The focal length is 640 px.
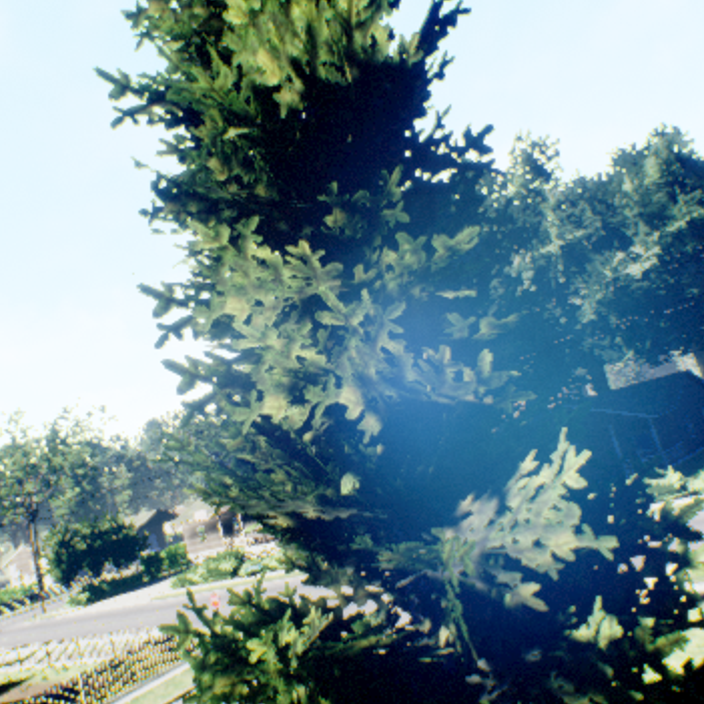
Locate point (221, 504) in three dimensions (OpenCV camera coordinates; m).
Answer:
(-1.73, 2.00, 8.32)

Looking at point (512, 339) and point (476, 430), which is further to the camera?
point (512, 339)

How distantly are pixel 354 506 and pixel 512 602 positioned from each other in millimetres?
2193

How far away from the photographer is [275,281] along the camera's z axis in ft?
29.3

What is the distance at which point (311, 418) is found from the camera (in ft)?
29.1

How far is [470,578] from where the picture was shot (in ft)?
23.0

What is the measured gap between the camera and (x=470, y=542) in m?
6.85

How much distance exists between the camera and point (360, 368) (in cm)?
712

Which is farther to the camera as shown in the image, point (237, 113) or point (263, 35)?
point (237, 113)

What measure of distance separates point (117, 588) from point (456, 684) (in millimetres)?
56524

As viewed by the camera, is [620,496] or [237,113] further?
[620,496]

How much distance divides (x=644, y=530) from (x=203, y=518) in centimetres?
5864

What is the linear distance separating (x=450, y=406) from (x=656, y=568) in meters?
2.94

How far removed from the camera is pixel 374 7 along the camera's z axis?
26.8ft

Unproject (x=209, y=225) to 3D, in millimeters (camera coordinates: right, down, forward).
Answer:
(-2023, -1776, 8909)

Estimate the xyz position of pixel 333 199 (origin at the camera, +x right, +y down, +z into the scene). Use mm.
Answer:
(-244, -1856, 7813)

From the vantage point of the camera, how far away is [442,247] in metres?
7.50

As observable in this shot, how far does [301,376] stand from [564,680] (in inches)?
170

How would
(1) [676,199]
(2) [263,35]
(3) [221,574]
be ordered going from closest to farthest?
(2) [263,35] → (3) [221,574] → (1) [676,199]

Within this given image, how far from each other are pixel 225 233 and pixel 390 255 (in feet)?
6.49

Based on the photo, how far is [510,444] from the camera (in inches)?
309

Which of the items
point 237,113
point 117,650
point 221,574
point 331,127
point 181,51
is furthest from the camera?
point 221,574

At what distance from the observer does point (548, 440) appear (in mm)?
8572
